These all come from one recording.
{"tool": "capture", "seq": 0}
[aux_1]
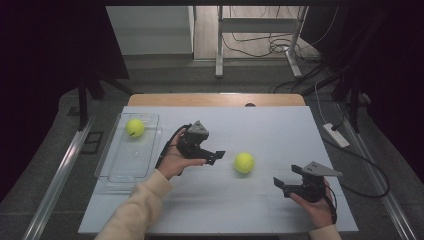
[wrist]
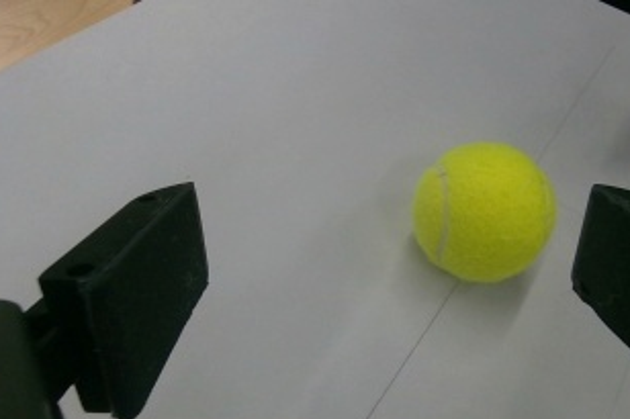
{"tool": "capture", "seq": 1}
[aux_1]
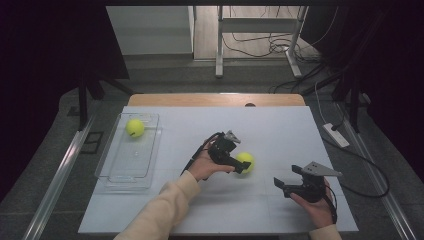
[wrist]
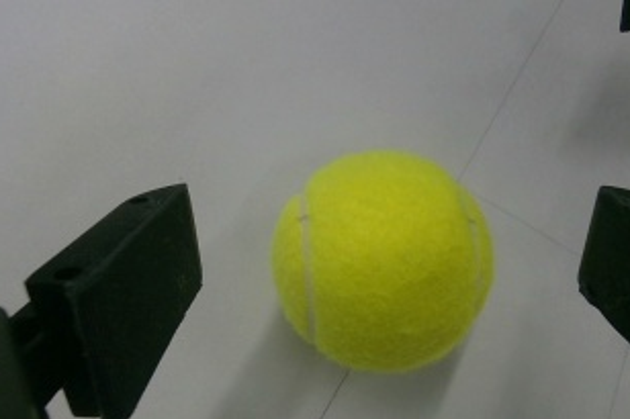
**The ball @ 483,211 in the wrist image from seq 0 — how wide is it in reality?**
6.2 cm

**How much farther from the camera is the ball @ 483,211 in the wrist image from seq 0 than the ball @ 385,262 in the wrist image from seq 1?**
7.9 cm

